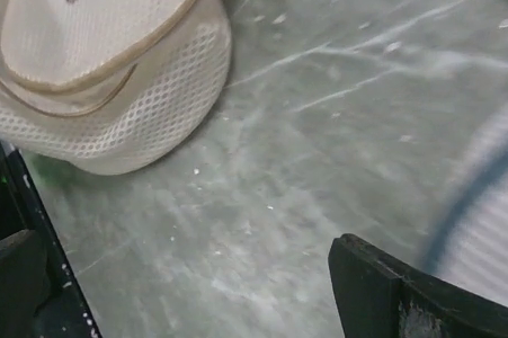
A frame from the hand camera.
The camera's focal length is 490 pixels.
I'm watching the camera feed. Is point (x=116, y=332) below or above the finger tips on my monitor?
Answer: Below.
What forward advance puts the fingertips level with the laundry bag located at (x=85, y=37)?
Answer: 16.0 centimeters.
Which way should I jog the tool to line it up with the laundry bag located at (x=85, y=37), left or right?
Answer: Left.
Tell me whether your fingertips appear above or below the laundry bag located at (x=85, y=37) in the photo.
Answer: Below.
